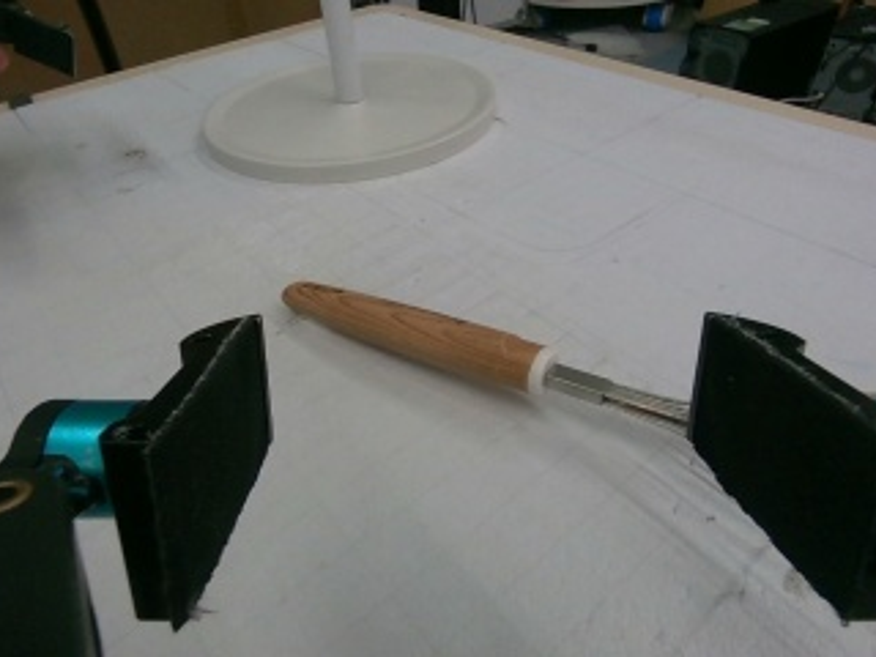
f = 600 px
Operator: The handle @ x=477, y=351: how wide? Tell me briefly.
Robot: About 18mm.
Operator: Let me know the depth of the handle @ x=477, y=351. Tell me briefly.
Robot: Maybe 209mm.
